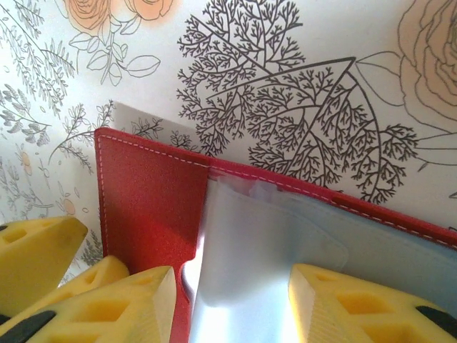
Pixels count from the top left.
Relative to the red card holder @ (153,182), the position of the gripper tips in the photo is lower.
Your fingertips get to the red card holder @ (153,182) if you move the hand 3 cm left, 2 cm up and 3 cm forward.
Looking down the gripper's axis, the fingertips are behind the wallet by 1 cm.
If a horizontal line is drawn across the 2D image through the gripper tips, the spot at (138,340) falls below it.
